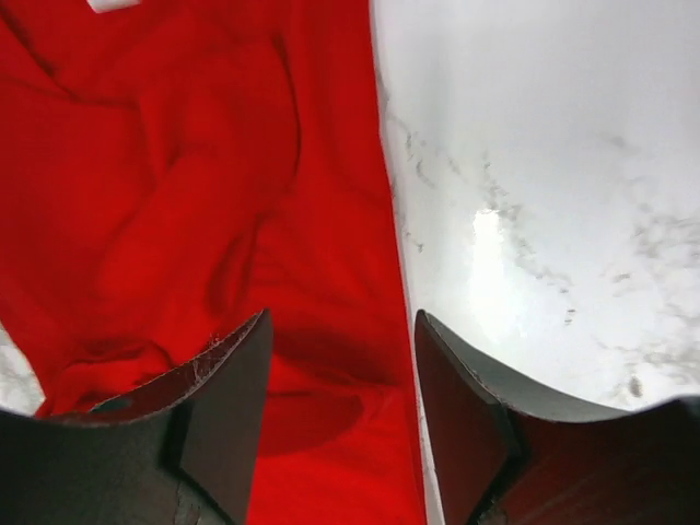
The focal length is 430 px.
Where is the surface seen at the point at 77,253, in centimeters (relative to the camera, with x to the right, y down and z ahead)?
(-15.6, -0.6, 24.4)

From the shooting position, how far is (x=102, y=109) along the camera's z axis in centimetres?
21.6

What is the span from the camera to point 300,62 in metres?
0.20

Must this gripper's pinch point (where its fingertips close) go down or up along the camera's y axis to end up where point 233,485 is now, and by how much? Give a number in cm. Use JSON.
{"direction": "down", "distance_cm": 3.1}

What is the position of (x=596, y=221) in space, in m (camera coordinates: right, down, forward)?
(0.120, -0.020, 0.204)

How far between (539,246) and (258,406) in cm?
15.7

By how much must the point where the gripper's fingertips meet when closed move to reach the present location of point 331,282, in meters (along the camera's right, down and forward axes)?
(-0.007, -0.010, 0.081)

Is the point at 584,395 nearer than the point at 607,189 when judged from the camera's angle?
No

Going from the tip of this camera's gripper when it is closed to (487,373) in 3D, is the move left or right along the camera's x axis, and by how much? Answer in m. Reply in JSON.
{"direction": "right", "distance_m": 0.032}

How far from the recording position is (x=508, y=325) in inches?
8.95

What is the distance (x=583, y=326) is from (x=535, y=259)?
45mm

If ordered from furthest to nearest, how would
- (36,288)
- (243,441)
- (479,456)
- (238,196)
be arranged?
1. (36,288)
2. (238,196)
3. (243,441)
4. (479,456)

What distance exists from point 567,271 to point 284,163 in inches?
5.96

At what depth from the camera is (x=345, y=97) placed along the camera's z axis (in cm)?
20.0

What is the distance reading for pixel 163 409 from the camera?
71 millimetres

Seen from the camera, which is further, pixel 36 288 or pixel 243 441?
pixel 36 288

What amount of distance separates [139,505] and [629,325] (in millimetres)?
234

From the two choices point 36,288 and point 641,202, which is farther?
point 36,288

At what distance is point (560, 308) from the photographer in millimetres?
220

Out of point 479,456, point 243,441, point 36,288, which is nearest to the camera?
point 479,456

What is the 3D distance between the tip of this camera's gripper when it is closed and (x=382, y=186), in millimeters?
86

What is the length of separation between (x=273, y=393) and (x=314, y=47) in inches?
7.44

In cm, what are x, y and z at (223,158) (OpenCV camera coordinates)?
(-6.2, -5.3, 21.4)

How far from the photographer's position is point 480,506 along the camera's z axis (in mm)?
79

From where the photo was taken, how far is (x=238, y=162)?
0.699 feet

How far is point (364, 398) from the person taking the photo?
0.816ft

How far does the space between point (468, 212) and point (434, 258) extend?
0.095 ft
